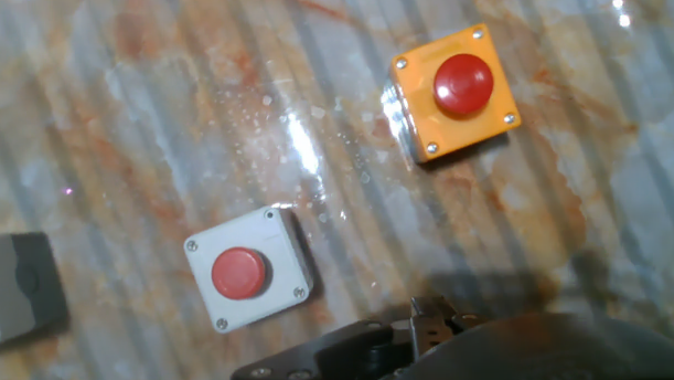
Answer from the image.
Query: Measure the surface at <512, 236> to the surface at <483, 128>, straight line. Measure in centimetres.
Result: 11.1
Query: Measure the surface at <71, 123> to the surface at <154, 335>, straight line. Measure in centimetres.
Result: 19.2
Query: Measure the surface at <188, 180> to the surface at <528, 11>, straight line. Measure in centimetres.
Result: 32.0
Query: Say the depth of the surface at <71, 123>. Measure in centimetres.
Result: 42.9
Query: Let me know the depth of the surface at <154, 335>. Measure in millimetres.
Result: 421
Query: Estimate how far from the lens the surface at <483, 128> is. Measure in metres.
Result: 0.355
